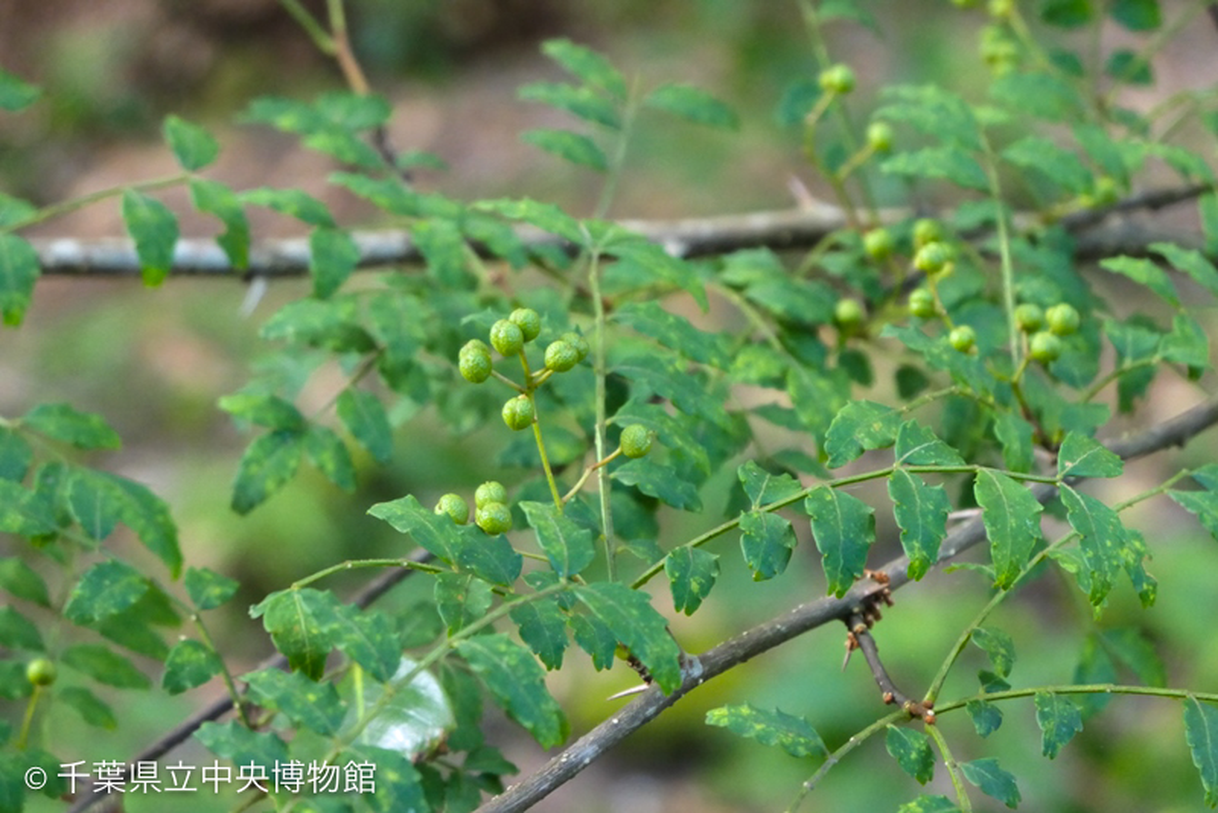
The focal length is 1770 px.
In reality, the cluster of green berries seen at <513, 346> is two centimetres wide.
